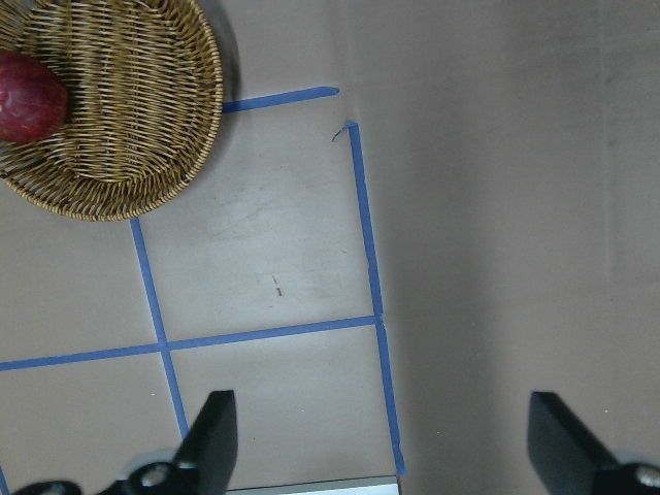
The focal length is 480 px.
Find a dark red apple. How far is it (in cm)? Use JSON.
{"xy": [28, 98], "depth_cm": 41.8}
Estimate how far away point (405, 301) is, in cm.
49.9
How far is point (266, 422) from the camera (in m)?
0.535
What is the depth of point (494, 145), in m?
0.464
